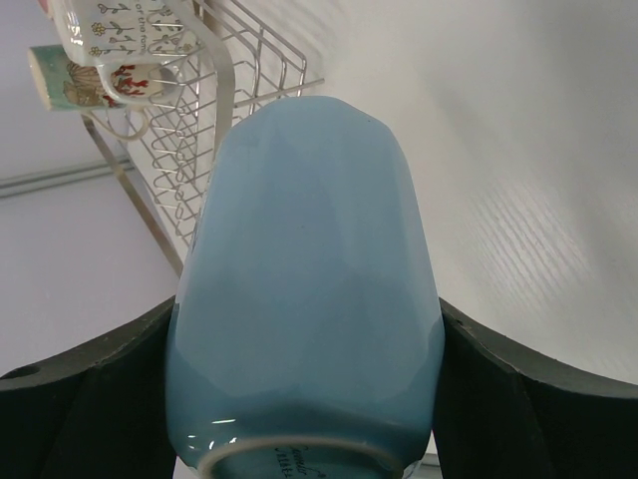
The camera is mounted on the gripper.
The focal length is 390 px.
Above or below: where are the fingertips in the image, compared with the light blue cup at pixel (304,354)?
The fingertips appear above the light blue cup at pixel (304,354) in the image.
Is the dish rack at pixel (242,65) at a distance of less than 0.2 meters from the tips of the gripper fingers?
No
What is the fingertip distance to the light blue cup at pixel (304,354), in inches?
About 3 inches.
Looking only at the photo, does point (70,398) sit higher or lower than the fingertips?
Point (70,398) is lower in the photo.
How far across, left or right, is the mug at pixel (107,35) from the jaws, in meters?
0.20 meters left to line up with the mug at pixel (107,35).
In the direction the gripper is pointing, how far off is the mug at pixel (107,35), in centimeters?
31 centimeters or so.
